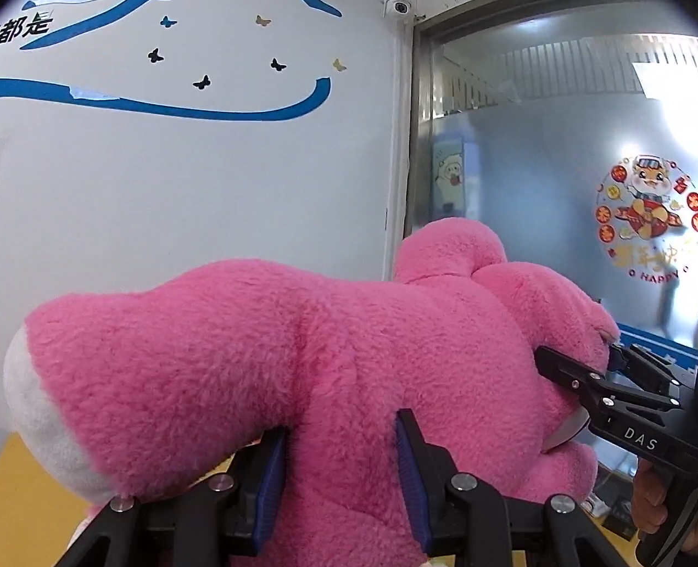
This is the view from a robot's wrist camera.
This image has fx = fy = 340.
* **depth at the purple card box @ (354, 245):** not in view
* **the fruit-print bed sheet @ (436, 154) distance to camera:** not visible
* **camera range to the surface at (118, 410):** 0.061 meters
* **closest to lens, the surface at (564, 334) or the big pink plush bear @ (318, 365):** the big pink plush bear @ (318, 365)
